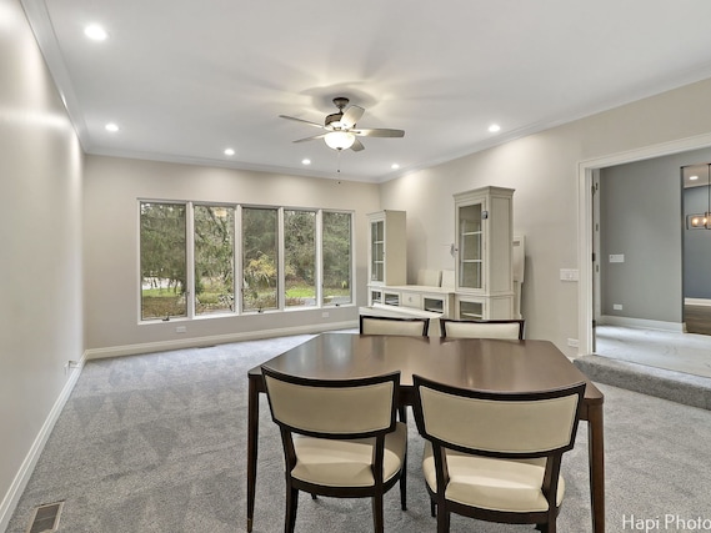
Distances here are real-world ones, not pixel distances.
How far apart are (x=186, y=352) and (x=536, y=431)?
5338 millimetres

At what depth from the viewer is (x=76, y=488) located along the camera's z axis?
231 centimetres

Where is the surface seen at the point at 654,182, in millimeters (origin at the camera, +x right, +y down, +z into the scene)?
(4817, -1348, 6058)

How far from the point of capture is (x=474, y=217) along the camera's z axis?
184 inches

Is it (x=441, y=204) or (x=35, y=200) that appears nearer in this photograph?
(x=35, y=200)

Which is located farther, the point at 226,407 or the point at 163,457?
the point at 226,407

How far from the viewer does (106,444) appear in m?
2.84

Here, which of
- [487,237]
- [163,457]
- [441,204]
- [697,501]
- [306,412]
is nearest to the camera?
[306,412]

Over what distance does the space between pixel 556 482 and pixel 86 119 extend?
5.35m

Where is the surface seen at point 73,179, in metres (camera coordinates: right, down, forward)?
(-3.09, -0.96, 4.38)

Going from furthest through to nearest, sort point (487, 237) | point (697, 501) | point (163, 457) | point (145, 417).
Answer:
point (487, 237) > point (145, 417) > point (163, 457) > point (697, 501)

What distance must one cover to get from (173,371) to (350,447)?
3679mm

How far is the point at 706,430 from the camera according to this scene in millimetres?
2771

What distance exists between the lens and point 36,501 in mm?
2194

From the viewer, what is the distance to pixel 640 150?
369 centimetres

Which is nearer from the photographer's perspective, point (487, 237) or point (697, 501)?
point (697, 501)

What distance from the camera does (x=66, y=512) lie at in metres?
2.08

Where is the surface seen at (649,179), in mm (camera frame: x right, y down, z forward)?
(4772, -1419, 6106)

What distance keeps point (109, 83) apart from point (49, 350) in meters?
2.35

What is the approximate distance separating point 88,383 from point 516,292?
499 centimetres

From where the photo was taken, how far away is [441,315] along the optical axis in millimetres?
5054

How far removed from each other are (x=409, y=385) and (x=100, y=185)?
5.55m
